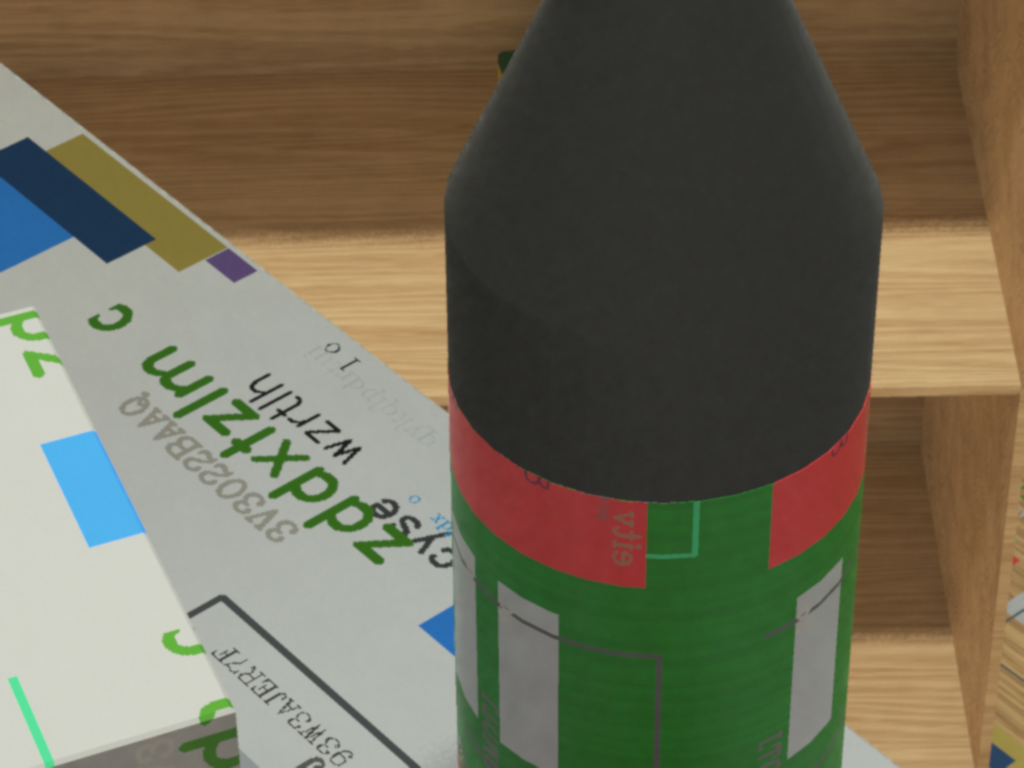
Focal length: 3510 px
1. How far does the camera sit from the point at column 823, row 686?
0.654 metres
2. Distance of the point at column 374, row 711 from camera < 0.34 metres? Answer yes or no.
no
3. What's farther from the viewpoint: the point at column 1, row 603 or the point at column 345, row 258?
the point at column 345, row 258
4. Does the camera see the point at column 438, row 9 from a shorter distance than the point at column 467, row 204? Answer yes or no.
no
5. How far apart, point to point, are the point at column 823, row 686 and the point at column 438, row 9?
1.299 metres
6. In this picture, how far from the camera is the point at column 820, row 14?
1.930 metres
7. Straight-line distance, the point at column 1, row 603 to the point at column 345, row 258?
1.144 metres
